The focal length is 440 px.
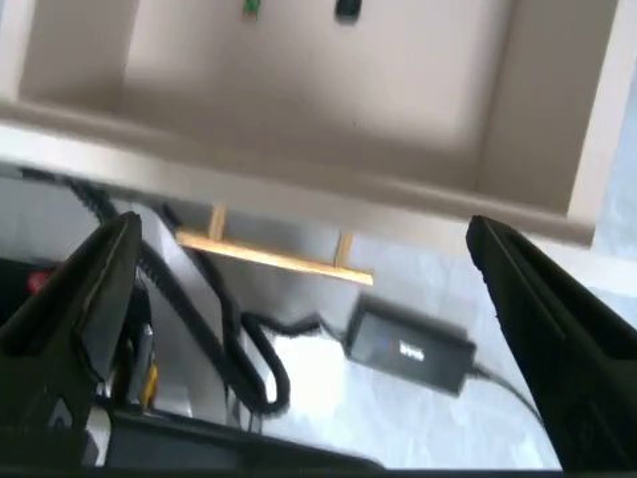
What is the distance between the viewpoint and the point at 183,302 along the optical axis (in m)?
0.496

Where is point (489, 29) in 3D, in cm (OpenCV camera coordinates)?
(15.4, -19.1, 41.0)

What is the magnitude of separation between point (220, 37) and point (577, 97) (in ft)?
0.937

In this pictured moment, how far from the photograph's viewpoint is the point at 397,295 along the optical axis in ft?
2.682

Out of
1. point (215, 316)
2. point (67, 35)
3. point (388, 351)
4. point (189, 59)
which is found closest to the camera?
point (67, 35)

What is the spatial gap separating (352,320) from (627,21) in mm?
613

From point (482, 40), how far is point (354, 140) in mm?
148

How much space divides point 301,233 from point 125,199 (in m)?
0.360

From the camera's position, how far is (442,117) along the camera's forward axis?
40.7cm

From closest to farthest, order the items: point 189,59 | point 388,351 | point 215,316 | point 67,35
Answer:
point 67,35 → point 189,59 → point 215,316 → point 388,351

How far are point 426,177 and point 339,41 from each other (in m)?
0.147

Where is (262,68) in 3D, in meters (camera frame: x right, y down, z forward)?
(-0.052, -0.155, 0.390)

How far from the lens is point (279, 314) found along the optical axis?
79.8cm

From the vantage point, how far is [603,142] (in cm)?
27.0

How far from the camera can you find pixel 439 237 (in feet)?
0.791

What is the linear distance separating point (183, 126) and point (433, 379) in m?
0.625

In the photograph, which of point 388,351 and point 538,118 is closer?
point 538,118

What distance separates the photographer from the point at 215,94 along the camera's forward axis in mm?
386

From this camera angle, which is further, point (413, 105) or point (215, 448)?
point (413, 105)

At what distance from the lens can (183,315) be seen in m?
0.497

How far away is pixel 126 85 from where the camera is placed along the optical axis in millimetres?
377

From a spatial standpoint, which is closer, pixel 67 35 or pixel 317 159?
pixel 67 35

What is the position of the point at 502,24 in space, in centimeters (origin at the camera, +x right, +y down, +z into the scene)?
(16.6, -19.6, 41.1)
